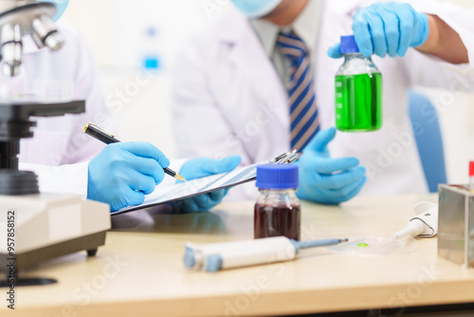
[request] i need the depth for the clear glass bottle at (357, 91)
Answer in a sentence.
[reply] Looking through the camera, the clear glass bottle at (357, 91) is about 1212 millimeters away.
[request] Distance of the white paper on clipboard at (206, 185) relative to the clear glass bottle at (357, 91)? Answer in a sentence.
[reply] As the crow flies, the clear glass bottle at (357, 91) to the white paper on clipboard at (206, 185) is 288 millimeters.
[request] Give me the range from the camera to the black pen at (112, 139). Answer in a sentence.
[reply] The distance between the camera and the black pen at (112, 139) comes out to 1102 millimeters.
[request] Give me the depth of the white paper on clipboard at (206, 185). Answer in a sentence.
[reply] The camera sees the white paper on clipboard at (206, 185) at a depth of 1084 millimeters.
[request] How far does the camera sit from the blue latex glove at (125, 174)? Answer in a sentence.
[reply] The blue latex glove at (125, 174) is at a depth of 1072 millimeters.
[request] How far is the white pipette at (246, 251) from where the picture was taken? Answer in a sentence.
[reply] The z-distance from the camera to the white pipette at (246, 251) is 905 millimeters.
